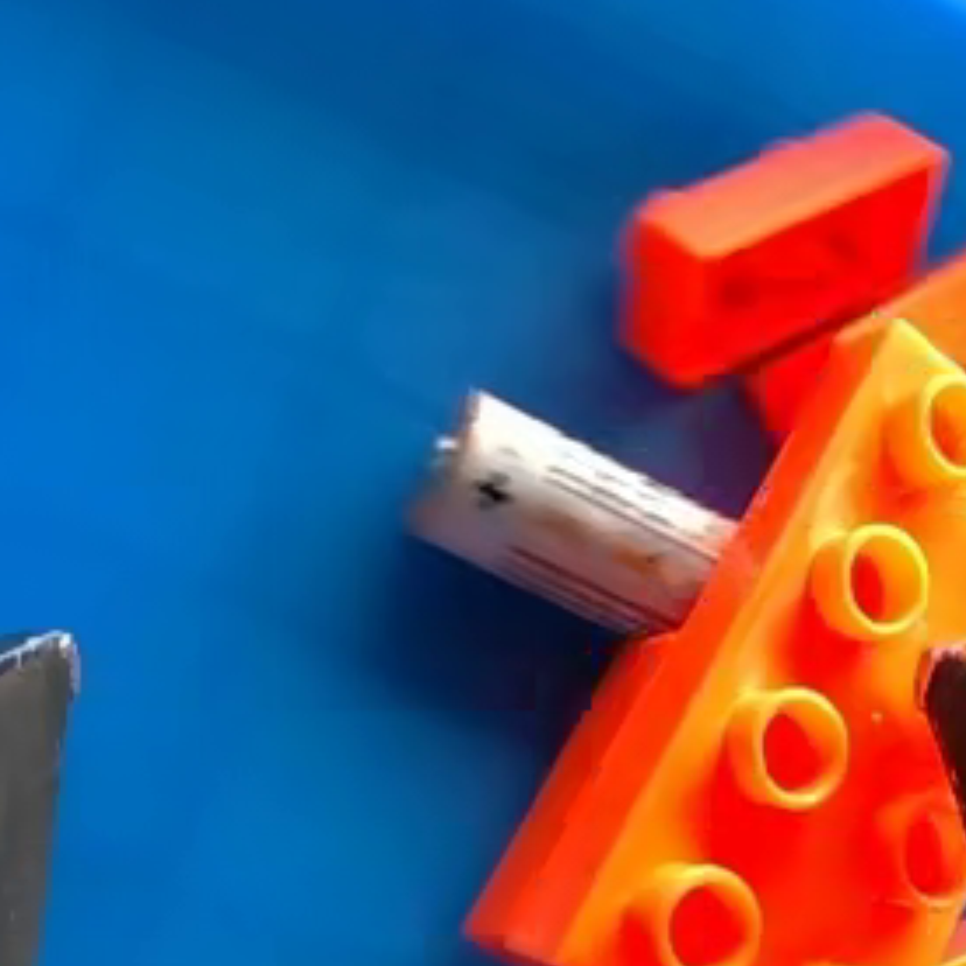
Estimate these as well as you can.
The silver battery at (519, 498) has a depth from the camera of 0.13 m.
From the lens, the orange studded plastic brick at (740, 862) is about 0.12 m away.
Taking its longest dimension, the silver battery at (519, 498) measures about 0.03 m.
